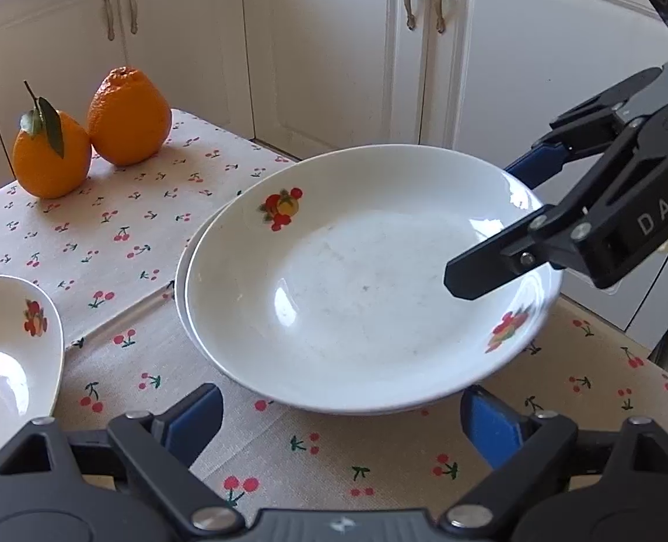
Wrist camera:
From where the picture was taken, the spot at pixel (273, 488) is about 0.162m away.
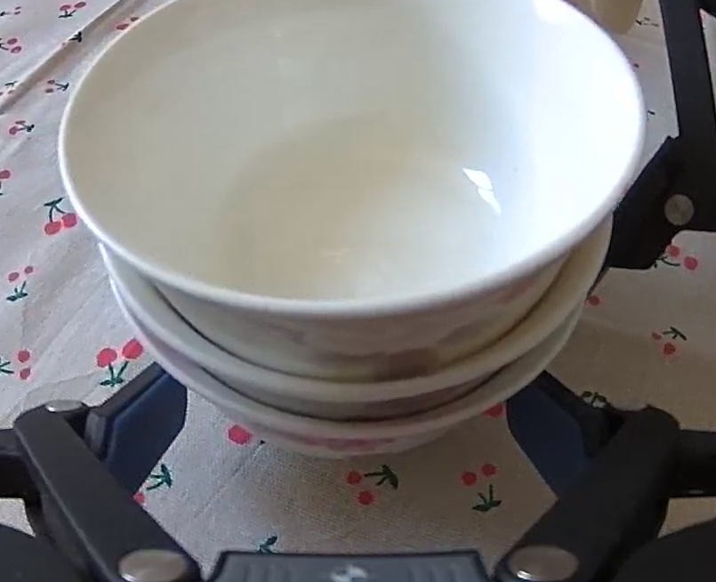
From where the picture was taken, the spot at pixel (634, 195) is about 0.146m away.
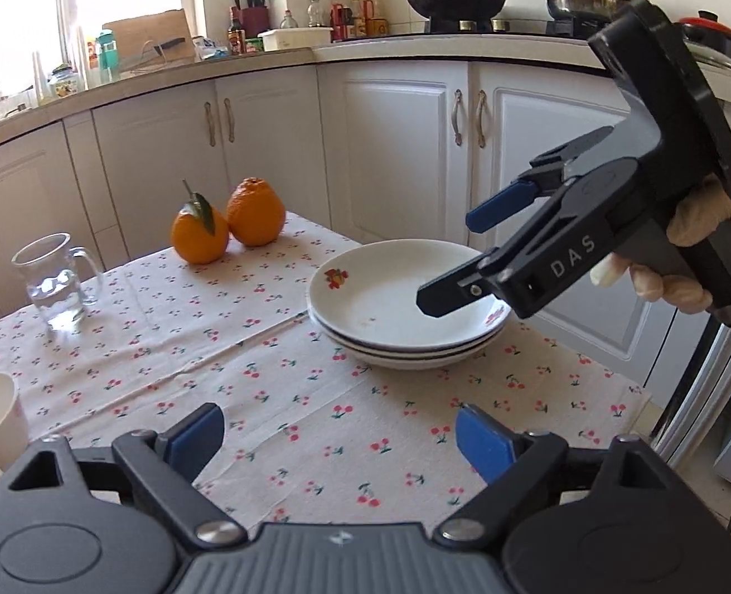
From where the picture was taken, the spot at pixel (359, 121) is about 1.253m away.
